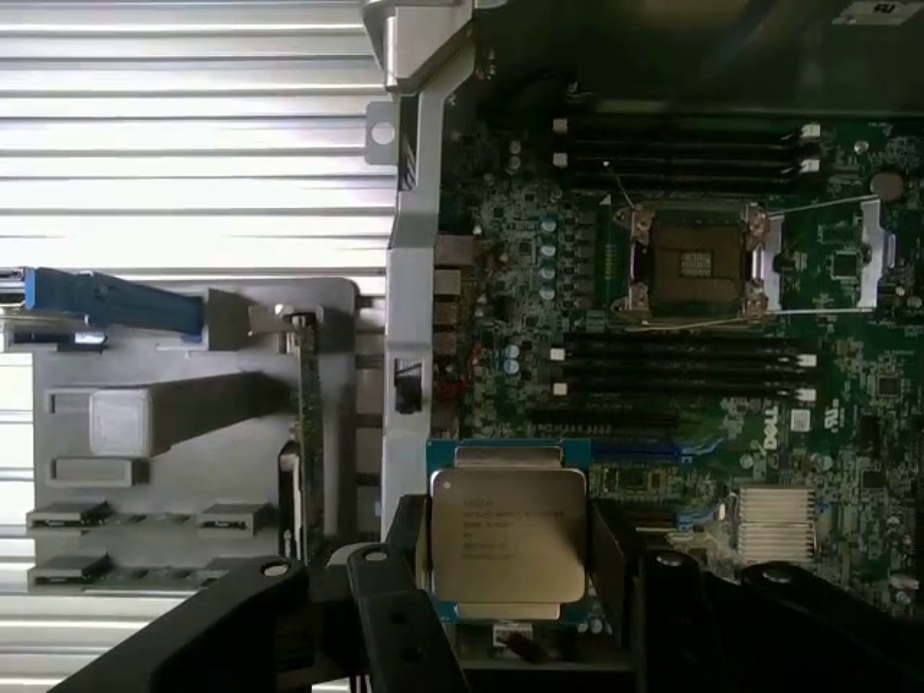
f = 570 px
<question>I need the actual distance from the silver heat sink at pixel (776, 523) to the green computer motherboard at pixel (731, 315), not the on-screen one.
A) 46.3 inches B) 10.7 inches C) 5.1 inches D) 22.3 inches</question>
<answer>C</answer>
